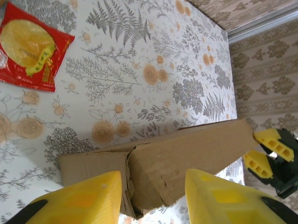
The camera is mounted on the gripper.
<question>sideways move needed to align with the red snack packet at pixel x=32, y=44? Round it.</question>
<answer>16 cm to the left</answer>
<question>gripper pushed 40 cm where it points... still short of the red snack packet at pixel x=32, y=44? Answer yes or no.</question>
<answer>no</answer>
